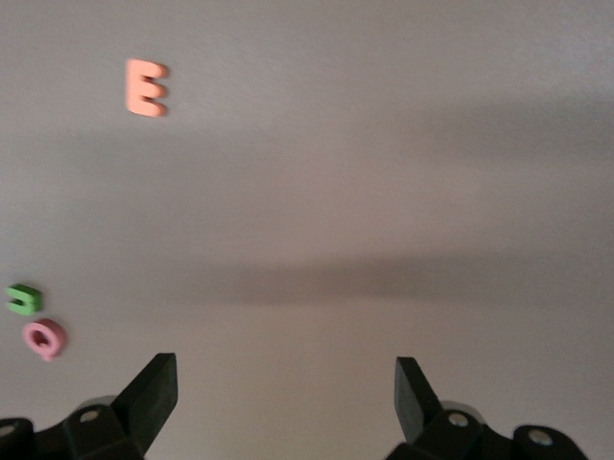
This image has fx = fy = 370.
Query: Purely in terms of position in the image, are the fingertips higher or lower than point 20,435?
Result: In the image, the fingertips appear higher than point 20,435.
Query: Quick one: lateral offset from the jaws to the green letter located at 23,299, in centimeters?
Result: Should be 22.8 cm to the left.
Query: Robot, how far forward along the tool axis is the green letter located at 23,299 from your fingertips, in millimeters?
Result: 141 mm more.
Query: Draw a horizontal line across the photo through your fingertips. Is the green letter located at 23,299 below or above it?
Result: The green letter located at 23,299 appears above the fingertips in the photo.
